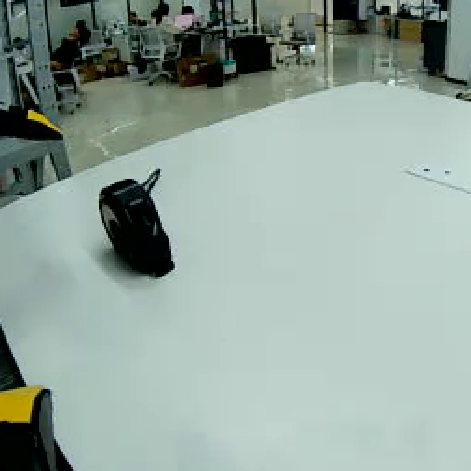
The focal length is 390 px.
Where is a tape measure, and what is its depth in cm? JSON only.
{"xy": [138, 226], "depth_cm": 38.3}
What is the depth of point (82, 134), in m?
3.44
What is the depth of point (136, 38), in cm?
510.7
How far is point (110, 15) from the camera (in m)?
5.48
